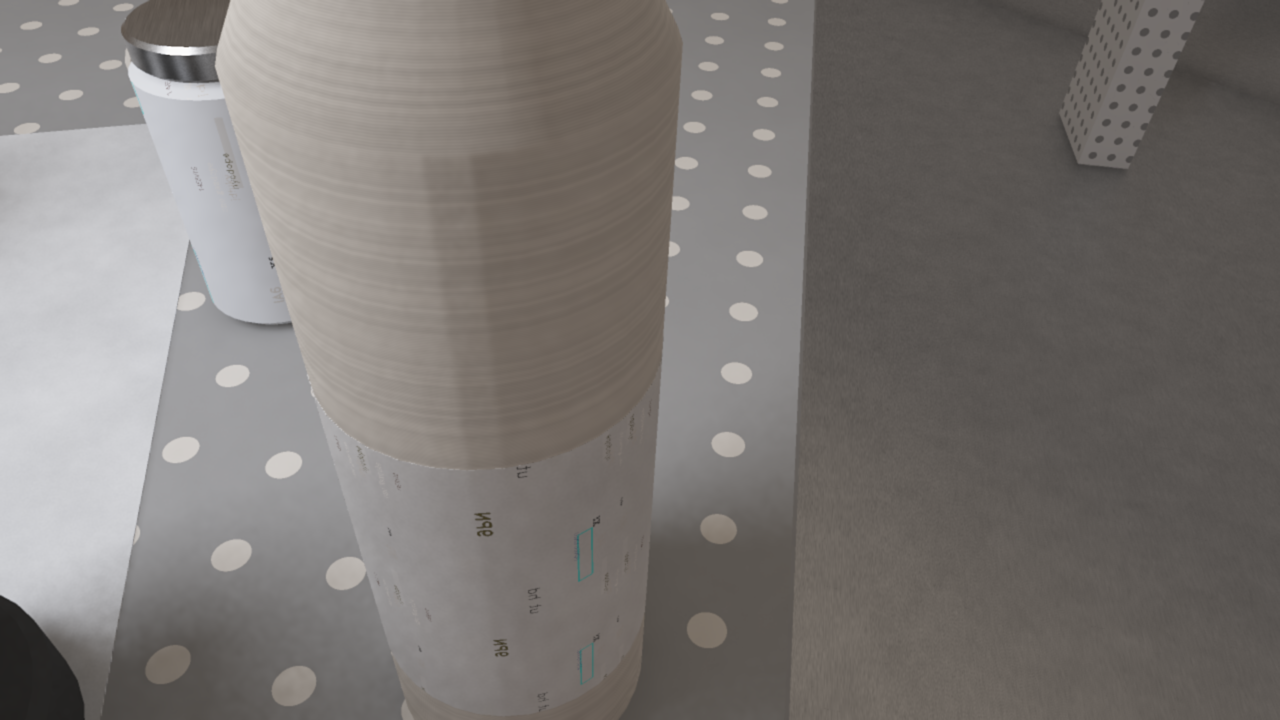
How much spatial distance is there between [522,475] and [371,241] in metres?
0.067

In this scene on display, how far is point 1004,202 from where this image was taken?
219.1cm

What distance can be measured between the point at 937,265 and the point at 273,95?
6.520ft

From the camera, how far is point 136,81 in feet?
1.246

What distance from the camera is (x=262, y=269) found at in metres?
0.432

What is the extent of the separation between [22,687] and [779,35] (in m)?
0.657

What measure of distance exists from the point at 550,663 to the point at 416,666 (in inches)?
1.69

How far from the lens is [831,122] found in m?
2.451

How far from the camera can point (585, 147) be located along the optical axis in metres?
0.154

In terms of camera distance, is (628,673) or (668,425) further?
(668,425)

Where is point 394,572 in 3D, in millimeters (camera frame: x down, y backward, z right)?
(55, -237, -64)

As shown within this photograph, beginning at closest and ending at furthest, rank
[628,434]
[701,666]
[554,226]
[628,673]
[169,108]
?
1. [554,226]
2. [628,434]
3. [628,673]
4. [701,666]
5. [169,108]

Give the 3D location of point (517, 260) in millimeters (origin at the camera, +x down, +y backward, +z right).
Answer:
(-18, -163, -22)

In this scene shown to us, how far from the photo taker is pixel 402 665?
0.283 metres

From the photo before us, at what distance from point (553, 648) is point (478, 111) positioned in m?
0.164

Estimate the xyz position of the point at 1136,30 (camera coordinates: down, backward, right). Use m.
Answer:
(-0.754, -2.090, 1.136)

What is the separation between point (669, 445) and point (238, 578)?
18.4cm

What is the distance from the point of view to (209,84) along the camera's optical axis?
37.3 centimetres

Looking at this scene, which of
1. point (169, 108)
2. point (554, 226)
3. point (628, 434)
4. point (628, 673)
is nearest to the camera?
point (554, 226)

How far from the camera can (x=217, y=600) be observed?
0.347 m

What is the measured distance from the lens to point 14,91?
62.9 centimetres
